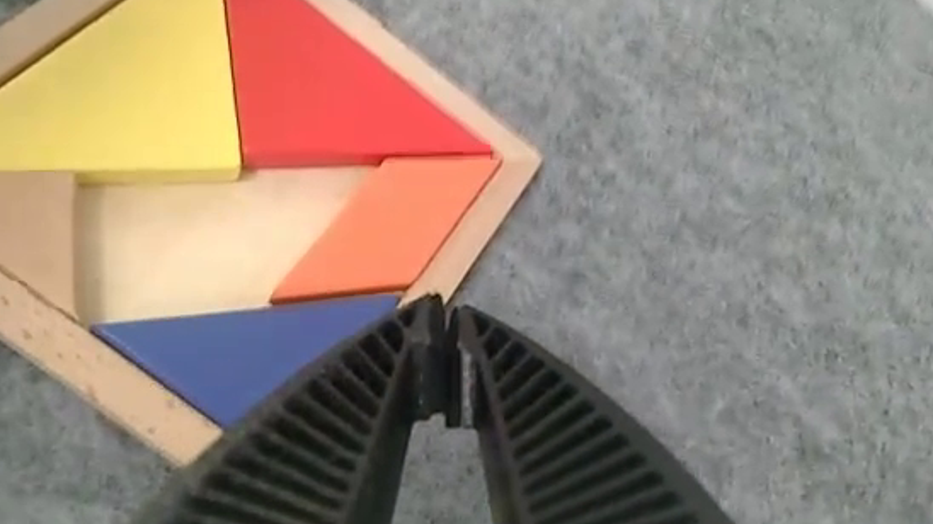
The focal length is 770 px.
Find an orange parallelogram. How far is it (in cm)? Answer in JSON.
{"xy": [394, 227], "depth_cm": 19.8}
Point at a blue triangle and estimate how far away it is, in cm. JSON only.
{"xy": [237, 349], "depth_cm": 17.0}
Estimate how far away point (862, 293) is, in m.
0.270
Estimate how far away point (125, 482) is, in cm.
15.8
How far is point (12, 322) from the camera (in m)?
0.155
